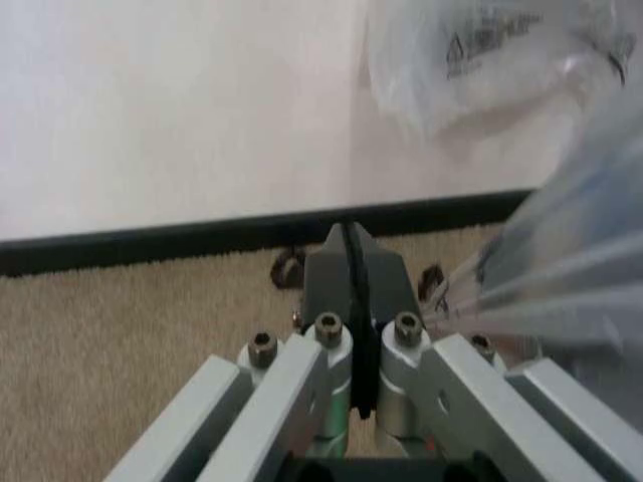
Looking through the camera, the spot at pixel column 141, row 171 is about 382mm away.
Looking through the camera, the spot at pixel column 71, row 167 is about 367mm away.
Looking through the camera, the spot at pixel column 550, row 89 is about 350mm away.
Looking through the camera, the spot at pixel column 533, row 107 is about 406mm away.
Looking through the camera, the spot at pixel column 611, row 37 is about 300mm away.
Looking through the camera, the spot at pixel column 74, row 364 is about 397mm away.
